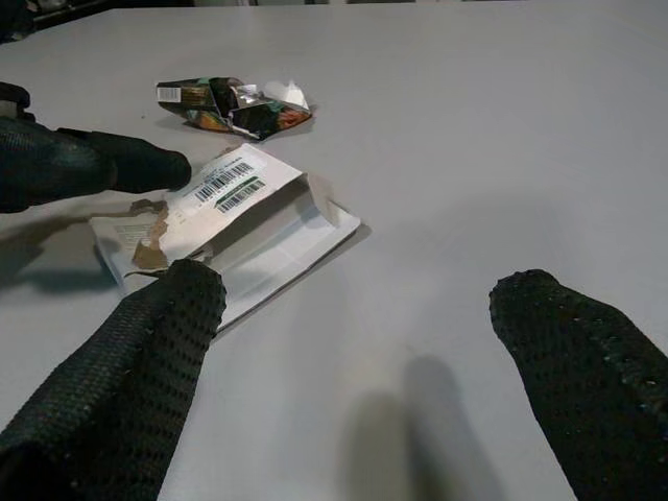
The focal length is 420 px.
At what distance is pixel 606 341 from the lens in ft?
0.22

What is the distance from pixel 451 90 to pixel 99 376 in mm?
314

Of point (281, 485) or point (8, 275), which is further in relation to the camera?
point (8, 275)

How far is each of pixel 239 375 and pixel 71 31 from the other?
995mm

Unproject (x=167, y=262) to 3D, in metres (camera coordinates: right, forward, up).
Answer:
(-0.078, 0.198, -0.007)

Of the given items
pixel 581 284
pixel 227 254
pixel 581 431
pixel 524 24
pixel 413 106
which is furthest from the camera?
pixel 524 24

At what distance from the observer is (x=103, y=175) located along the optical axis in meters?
0.18

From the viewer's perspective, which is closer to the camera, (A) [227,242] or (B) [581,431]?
(B) [581,431]

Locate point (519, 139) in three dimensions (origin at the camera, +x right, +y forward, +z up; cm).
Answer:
(10.7, 24.7, 6.3)

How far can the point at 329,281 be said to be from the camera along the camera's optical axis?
0.610ft

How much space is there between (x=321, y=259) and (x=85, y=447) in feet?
0.48

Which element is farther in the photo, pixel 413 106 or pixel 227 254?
pixel 413 106

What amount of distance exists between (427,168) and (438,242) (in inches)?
2.52

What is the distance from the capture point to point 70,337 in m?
0.19

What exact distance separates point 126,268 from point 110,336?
138mm

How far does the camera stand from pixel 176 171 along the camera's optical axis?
24.1 centimetres

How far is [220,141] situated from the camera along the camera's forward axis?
322 millimetres

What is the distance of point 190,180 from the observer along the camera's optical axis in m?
0.25

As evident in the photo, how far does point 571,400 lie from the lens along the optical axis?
7.3 centimetres

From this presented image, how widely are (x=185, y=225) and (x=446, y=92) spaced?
8.48 inches

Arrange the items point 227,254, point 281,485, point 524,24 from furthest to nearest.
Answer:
1. point 524,24
2. point 227,254
3. point 281,485

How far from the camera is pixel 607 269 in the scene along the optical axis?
0.16 meters

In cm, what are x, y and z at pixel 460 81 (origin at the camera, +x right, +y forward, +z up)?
(9.6, 32.5, 12.7)
